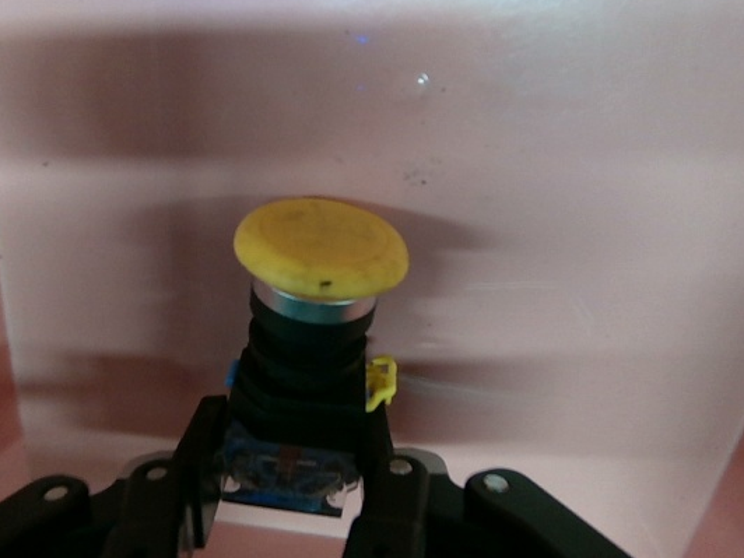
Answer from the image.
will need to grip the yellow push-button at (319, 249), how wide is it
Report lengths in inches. 1.6 inches
